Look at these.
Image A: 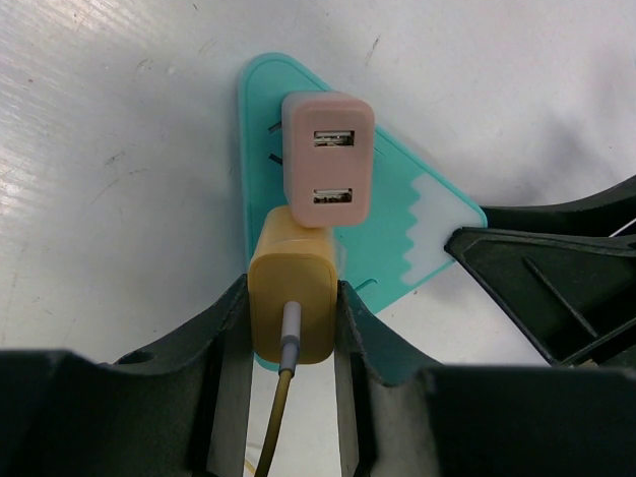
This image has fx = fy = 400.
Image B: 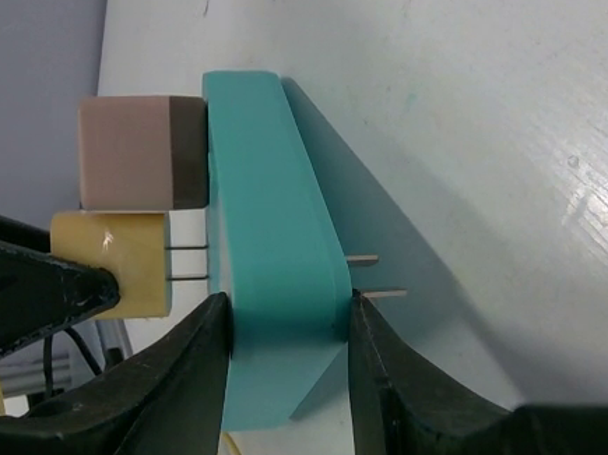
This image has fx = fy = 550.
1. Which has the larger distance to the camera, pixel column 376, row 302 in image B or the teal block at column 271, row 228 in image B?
pixel column 376, row 302 in image B
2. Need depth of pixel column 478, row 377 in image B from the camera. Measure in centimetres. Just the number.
14.7
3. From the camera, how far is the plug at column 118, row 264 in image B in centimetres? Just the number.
20.9
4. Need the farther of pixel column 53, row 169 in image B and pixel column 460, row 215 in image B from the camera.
pixel column 53, row 169 in image B
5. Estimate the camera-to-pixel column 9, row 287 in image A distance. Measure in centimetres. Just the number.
16.3
